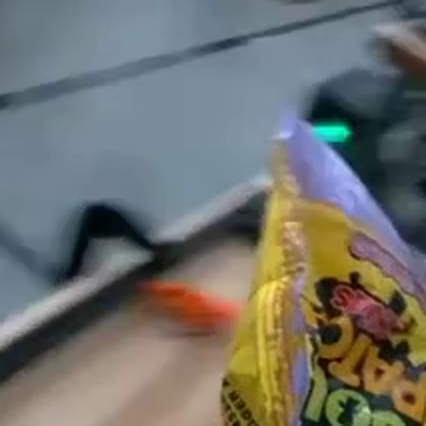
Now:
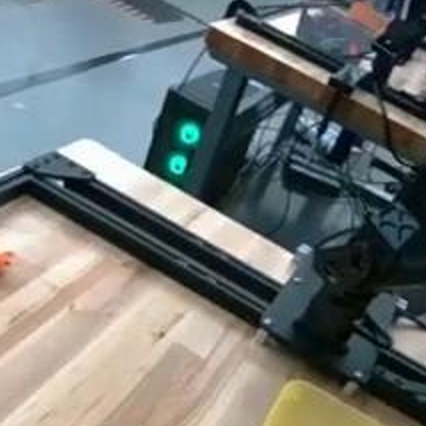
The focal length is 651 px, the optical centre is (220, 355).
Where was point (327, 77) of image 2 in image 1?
out of view
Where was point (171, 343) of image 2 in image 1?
hidden
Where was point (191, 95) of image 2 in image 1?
[342, 96]
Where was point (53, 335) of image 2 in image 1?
hidden
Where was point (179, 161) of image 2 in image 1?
hidden
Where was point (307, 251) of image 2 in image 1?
out of view
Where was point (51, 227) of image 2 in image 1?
hidden
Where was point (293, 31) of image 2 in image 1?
out of view
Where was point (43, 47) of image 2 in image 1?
[174, 26]
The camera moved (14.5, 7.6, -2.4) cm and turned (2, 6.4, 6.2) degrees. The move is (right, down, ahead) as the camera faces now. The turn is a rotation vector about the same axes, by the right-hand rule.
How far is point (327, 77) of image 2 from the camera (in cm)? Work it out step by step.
Same point in image 1: out of view, so can't triangulate
Depth ≈ 162.7 cm
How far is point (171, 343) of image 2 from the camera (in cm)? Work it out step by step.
Same point in image 1: hidden, so can't triangulate
Depth ≈ 63.4 cm
